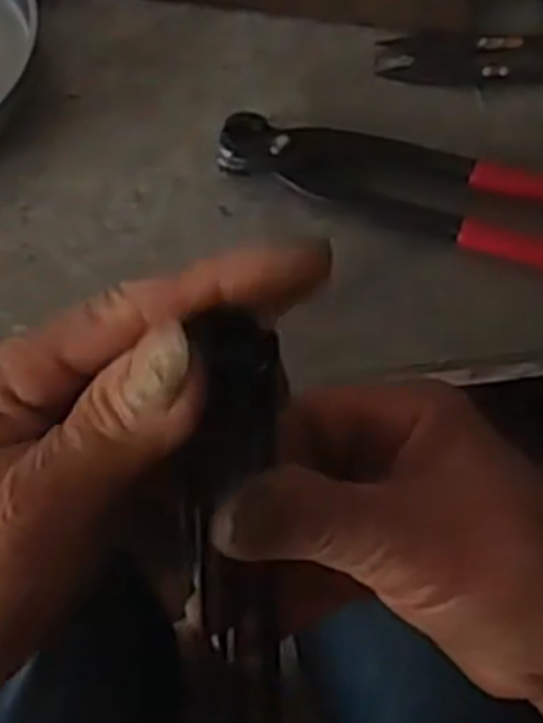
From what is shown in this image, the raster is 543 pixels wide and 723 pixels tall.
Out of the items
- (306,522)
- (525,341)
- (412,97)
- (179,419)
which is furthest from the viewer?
(412,97)

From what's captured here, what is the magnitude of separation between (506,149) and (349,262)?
0.086 m

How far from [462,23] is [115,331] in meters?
0.279

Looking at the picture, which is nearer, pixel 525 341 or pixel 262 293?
pixel 262 293

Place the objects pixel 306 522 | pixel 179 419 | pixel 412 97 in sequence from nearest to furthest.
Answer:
pixel 179 419, pixel 306 522, pixel 412 97

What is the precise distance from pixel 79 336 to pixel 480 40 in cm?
28.2

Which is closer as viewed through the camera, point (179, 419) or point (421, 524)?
point (179, 419)

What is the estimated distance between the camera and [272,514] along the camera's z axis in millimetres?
256

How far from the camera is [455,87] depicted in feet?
1.447

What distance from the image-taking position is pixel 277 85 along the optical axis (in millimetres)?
441

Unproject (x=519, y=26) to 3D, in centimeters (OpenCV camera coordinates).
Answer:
(10.9, -14.8, 45.7)

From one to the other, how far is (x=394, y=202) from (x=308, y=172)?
0.038m

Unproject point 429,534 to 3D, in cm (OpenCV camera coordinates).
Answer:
(4.0, 4.4, 26.4)

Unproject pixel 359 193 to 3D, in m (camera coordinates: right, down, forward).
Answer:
(0.035, -0.067, 0.415)

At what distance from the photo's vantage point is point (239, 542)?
0.250 m

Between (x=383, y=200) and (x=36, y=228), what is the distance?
139mm

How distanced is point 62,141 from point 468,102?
172mm

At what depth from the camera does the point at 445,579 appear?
264mm

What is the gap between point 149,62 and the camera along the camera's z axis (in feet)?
1.479

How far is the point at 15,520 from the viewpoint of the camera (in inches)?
8.74

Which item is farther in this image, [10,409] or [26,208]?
[26,208]

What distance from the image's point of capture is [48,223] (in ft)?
1.347

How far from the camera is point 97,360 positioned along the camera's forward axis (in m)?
0.240
